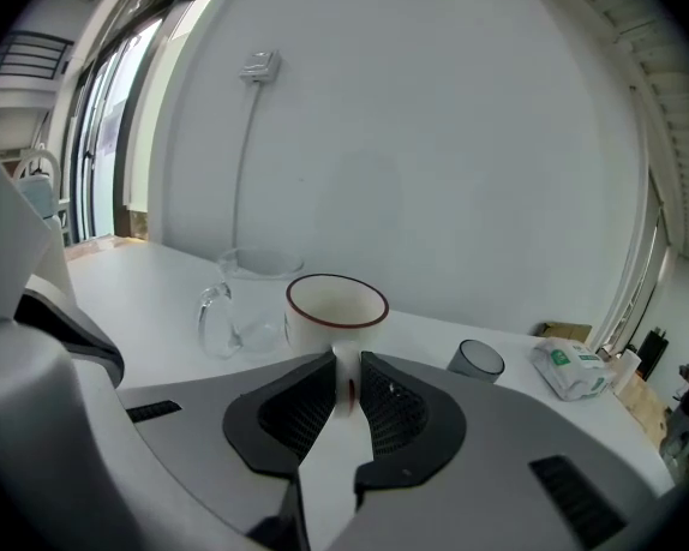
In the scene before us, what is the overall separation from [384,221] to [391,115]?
0.794ft

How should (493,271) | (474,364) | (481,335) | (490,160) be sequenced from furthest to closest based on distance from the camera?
(493,271) → (490,160) → (481,335) → (474,364)

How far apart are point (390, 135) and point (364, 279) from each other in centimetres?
33.8

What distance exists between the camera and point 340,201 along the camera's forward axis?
15.11 inches

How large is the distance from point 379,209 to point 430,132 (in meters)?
0.214

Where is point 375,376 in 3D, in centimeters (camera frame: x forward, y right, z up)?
(8.9, 1.6, -5.4)

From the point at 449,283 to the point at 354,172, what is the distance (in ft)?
1.173

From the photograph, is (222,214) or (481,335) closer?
(481,335)

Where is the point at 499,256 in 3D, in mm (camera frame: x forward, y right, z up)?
(393, 414, 47)

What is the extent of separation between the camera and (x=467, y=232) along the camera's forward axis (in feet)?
1.248

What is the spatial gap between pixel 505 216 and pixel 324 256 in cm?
47.7

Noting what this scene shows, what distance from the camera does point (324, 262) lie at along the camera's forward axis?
43.4 centimetres

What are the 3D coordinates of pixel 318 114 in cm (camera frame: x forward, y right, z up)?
(31.9, -5.9, 36.0)

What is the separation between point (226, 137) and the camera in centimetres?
34.2

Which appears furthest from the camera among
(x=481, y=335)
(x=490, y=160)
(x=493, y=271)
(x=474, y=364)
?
(x=493, y=271)

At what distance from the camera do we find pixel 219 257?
0.451 metres

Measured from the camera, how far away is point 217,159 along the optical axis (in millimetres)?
362

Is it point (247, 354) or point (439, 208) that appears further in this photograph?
point (439, 208)

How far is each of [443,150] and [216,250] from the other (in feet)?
2.070

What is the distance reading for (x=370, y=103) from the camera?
0.986 feet

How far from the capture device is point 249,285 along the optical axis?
14.4 centimetres

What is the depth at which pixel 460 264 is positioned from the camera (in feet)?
1.343

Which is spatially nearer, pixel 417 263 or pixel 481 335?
pixel 481 335
